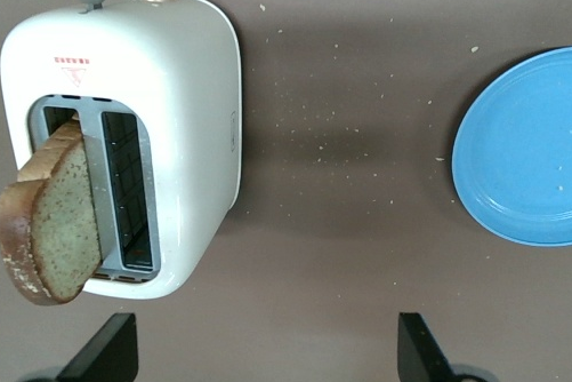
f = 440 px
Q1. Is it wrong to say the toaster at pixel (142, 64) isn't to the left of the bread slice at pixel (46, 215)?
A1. No

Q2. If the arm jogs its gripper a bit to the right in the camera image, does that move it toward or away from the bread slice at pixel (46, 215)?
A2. Away from

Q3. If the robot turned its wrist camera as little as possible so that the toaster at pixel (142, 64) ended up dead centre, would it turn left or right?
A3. Left

